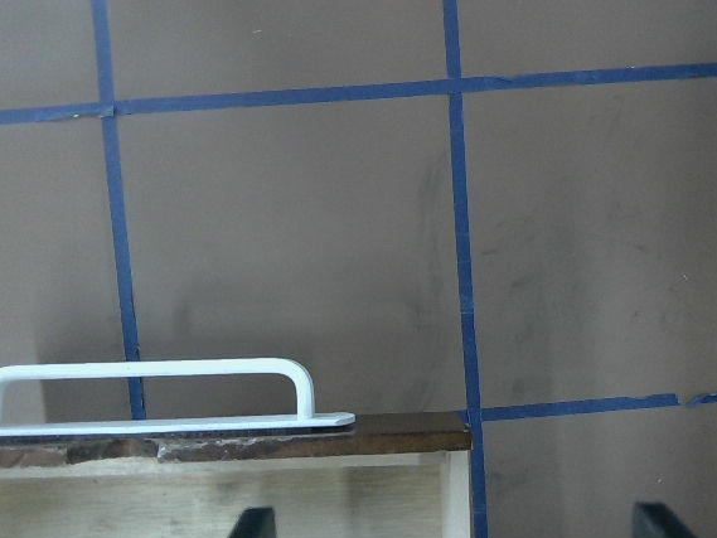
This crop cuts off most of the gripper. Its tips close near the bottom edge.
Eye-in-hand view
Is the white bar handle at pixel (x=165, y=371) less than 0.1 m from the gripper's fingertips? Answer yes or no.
no
